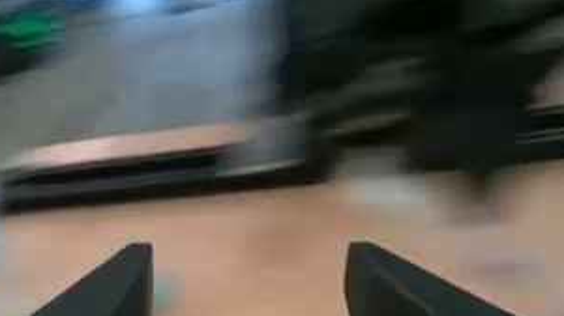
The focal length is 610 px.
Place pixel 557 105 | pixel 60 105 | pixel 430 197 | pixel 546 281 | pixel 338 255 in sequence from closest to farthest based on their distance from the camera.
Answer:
pixel 546 281, pixel 338 255, pixel 430 197, pixel 557 105, pixel 60 105

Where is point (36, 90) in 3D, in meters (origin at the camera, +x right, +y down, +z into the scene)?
(-1.657, -0.457, 3.910)

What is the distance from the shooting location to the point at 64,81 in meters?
3.97

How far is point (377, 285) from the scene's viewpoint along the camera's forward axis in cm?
9.3

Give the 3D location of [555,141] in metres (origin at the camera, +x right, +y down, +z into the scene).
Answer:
(0.228, -0.014, 0.551)

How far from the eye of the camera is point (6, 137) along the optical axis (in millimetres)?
3236

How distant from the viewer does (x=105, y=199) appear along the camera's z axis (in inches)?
23.59

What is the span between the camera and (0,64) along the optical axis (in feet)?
14.21

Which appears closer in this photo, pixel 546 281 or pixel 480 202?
pixel 480 202

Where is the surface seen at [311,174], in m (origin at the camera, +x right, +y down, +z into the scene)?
(0.026, 0.016, 0.574)

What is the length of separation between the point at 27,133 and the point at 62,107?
352mm

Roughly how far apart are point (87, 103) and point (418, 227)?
3.28 metres

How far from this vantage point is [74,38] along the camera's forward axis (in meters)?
4.96

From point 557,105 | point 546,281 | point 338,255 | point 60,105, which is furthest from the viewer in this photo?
point 60,105

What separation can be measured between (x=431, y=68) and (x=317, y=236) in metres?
0.21

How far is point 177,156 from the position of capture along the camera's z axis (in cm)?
63.6

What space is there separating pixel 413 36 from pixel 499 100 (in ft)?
0.17

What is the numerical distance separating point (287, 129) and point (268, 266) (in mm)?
188

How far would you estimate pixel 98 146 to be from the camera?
0.72 meters

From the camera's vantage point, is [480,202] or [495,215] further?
[495,215]

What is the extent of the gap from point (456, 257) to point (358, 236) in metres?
0.07

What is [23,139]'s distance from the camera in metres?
3.16

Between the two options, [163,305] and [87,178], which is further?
[87,178]
